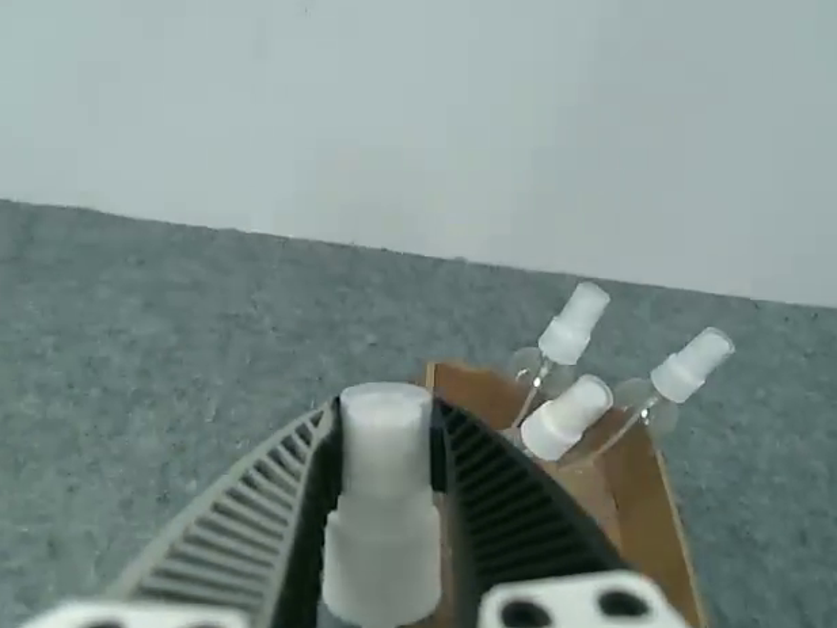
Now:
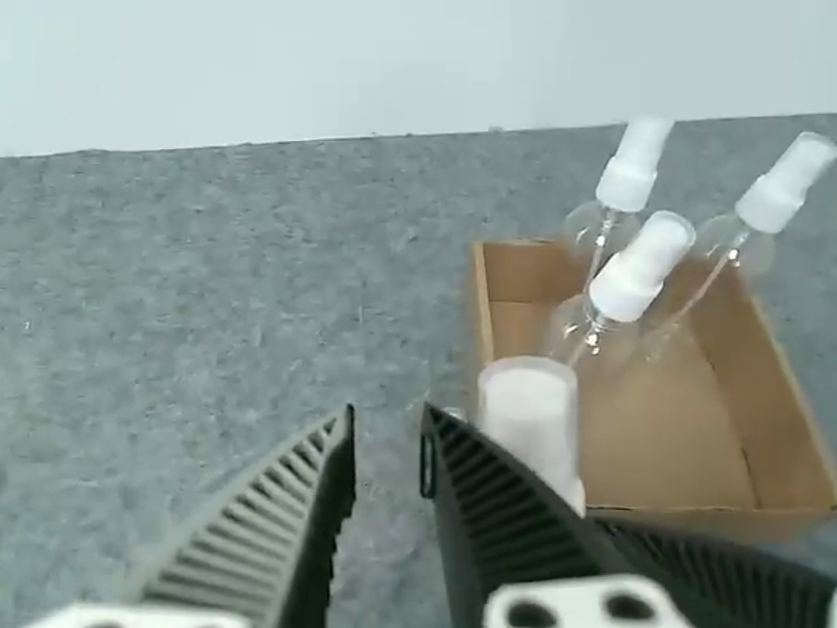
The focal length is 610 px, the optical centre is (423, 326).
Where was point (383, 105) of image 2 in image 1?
[366, 220]
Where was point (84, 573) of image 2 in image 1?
[0, 616]
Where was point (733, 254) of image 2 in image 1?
[644, 413]
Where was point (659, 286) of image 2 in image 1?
[579, 436]
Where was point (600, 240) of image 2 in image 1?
[536, 382]
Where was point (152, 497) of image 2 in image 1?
[80, 552]
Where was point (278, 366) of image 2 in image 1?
[226, 443]
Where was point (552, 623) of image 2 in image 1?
on the gripper
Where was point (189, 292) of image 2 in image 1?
[154, 357]
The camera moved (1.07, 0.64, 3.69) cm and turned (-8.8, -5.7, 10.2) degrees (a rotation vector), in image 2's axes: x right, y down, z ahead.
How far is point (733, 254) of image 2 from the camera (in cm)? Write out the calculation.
In image 1: (644, 413)
Lens distortion: small
With the camera's turn undone = (644, 413) rotated by (8.8, 5.7, -10.2) degrees = (718, 273)
Parallax in y = 273 - 254 = 19 px
Pixels from centre = 273 - 326 = -53 px
Depth = (focal length * move down - pixels from centre * move ahead) / parallax = (610 * 0.64 - (-53) * 3.69) / 19 = (390.4 - (-195.57)) / 19 = 585.97 / 19 = 30.8 cm
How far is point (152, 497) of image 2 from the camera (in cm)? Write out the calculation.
In image 1: (80, 552)
Lens distortion: small
With the camera's turn undone = (80, 552) rotated by (8.8, 5.7, -10.2) degrees = (202, 489)
Parallax in x = 202 - 152 = 50 px
Pixels from centre = 202 - 423 = -221 px
Depth = (focal length * move right - pixels from centre * move ahead) / parallax = (610 * 1.07 - (-221) * 3.69) / 50 = (652.7 - (-815.49)) / 50 = 1468.19 / 50 = 29.4 cm
